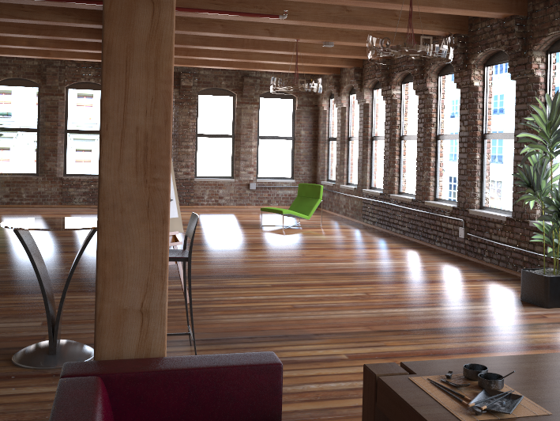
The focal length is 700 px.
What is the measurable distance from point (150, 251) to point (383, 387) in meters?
1.10

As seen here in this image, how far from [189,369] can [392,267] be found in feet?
20.7

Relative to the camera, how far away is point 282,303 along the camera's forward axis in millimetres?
6717

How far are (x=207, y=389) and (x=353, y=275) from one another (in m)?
5.50

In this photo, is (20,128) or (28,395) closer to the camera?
(28,395)

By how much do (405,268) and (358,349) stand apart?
145 inches

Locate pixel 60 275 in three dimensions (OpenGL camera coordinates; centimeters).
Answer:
(-240, -71, -788)

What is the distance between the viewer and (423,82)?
1094 centimetres

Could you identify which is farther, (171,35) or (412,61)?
(412,61)

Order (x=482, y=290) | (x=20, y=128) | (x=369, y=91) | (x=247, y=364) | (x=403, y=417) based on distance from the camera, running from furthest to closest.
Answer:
1. (x=20, y=128)
2. (x=369, y=91)
3. (x=482, y=290)
4. (x=247, y=364)
5. (x=403, y=417)

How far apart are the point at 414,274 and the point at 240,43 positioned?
541 cm

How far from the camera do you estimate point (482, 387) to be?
9.04 ft

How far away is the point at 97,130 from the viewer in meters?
16.2

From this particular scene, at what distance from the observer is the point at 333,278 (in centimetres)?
801

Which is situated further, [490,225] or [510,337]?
[490,225]

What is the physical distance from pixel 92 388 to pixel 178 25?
819 centimetres

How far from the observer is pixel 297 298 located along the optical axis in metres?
6.94

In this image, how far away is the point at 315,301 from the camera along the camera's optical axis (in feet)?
22.5

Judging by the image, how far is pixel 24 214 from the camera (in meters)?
14.3

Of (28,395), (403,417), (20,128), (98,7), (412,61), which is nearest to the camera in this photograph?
(403,417)

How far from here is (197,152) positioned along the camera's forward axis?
54.9 ft

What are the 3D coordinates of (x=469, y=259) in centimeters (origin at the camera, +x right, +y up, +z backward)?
(261, -67, -960)

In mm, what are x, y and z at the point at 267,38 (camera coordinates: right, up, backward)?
(-194, 2610, -10490)
